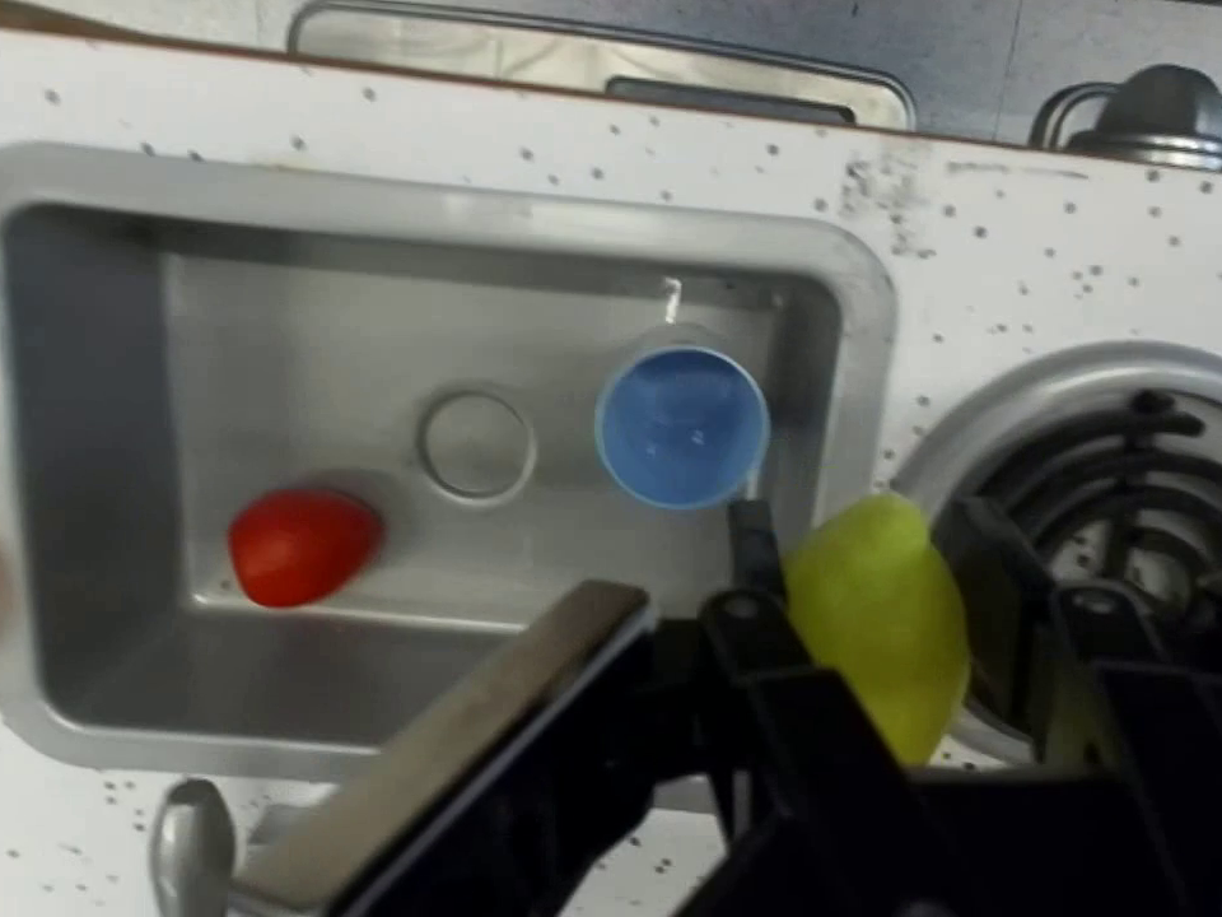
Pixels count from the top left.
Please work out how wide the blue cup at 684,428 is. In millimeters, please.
50 millimeters wide.
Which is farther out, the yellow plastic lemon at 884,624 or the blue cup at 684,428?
The blue cup is farther.
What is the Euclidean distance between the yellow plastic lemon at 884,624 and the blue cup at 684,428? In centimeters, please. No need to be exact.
Around 13 centimeters.
